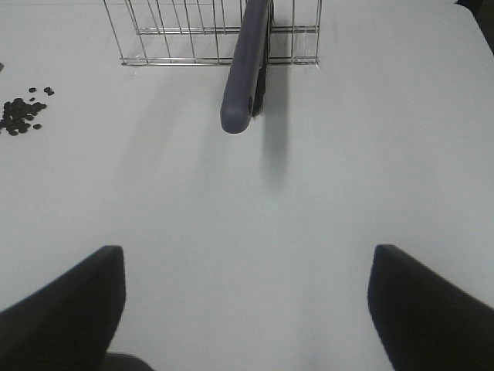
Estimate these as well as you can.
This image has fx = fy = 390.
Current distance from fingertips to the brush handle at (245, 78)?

about 28.0 centimetres

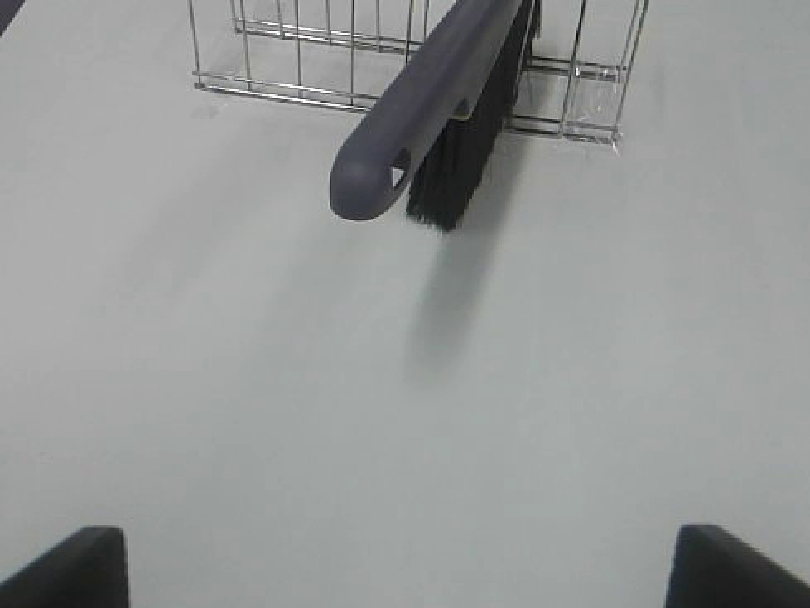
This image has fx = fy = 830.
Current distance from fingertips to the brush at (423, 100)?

about 28.8 centimetres

